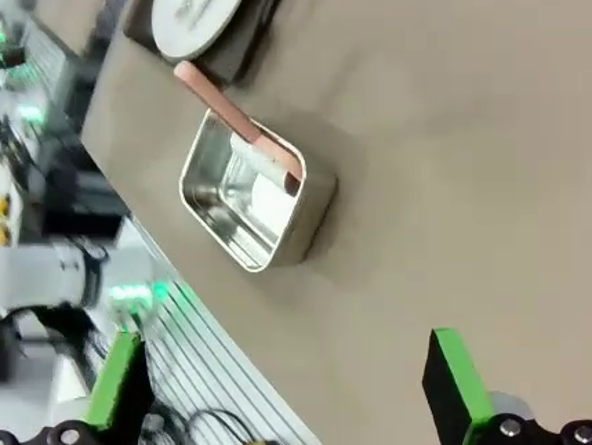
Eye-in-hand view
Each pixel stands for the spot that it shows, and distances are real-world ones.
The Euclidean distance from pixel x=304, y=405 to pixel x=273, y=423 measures 27 centimeters.
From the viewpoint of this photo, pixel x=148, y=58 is 79 centimeters away.
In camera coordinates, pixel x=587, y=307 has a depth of 31 centimeters.
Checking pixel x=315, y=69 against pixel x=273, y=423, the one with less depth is pixel x=315, y=69.
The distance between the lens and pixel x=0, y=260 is 75 centimeters.
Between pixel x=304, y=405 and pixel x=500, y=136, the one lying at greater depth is pixel x=304, y=405.
